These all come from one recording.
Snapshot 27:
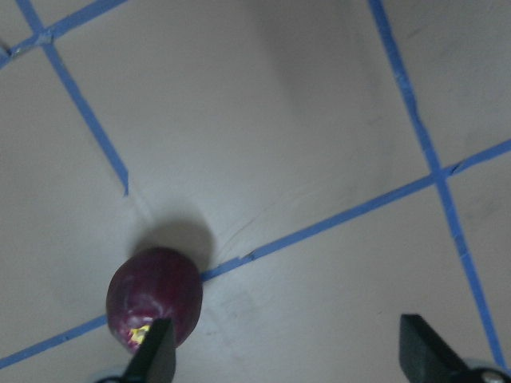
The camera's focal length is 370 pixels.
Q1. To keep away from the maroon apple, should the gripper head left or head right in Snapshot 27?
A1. right

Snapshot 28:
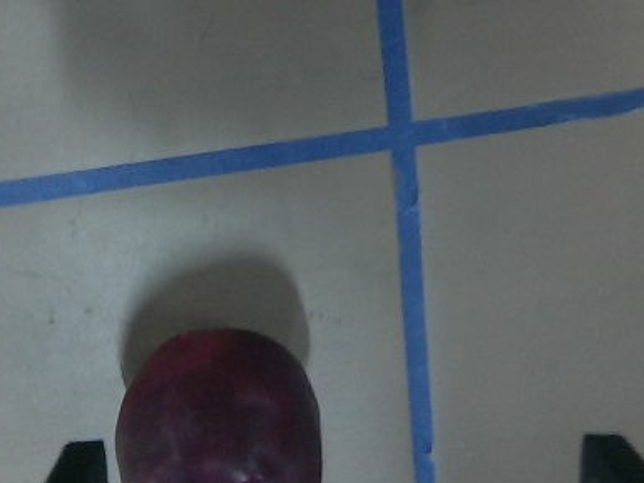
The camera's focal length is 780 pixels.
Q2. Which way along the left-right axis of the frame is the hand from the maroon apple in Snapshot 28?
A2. right

